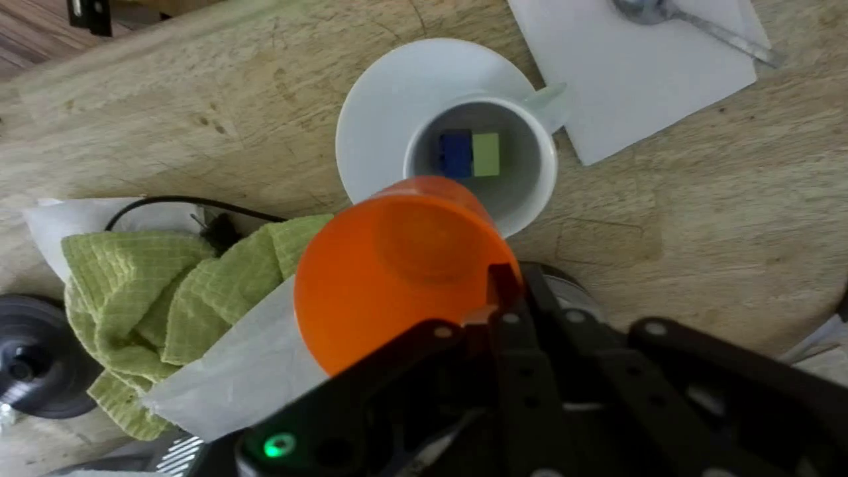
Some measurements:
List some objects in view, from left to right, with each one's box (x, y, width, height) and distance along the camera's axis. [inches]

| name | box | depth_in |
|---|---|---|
| black pot lid | [0, 295, 102, 124] | 19.2 |
| white paper napkin | [23, 197, 180, 86] | 16.7 |
| green cloth | [62, 215, 269, 225] | 16.2 |
| white paper napkin | [142, 276, 185, 165] | 15.7 |
| white saucer | [336, 38, 198, 165] | 15.3 |
| white mug | [403, 83, 168, 155] | 13.4 |
| blue block | [439, 130, 34, 49] | 14.4 |
| light green block | [472, 133, 28, 44] | 14.3 |
| white paper napkin | [509, 0, 258, 165] | 14.8 |

